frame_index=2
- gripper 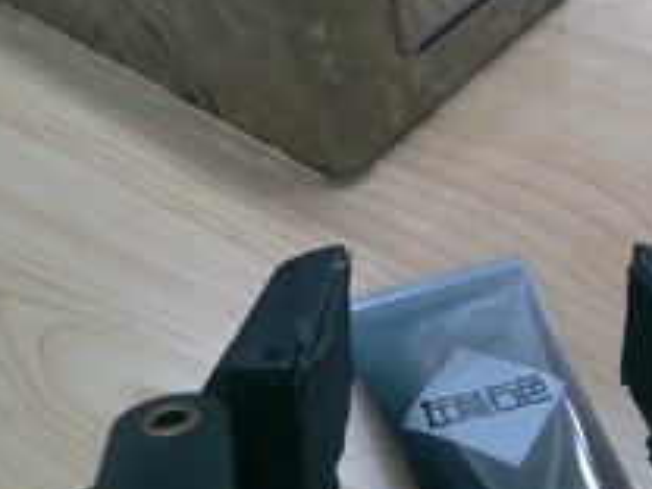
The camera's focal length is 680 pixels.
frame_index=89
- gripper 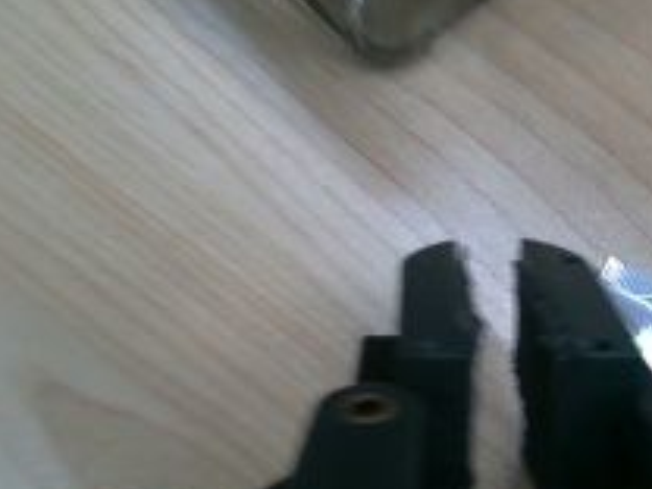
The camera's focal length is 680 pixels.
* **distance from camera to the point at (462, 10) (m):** 0.145
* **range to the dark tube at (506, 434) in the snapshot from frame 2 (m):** 0.141
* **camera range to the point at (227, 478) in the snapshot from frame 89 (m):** 0.127
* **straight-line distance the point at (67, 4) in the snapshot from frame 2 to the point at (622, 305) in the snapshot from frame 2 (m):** 0.256
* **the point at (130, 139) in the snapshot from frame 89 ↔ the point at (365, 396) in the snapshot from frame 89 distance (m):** 0.098
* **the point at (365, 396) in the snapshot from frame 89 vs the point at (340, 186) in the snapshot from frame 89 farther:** point at (340, 186) in the snapshot from frame 89
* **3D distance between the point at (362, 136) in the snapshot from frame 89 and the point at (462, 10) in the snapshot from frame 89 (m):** 0.035
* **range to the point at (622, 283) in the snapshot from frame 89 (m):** 0.124
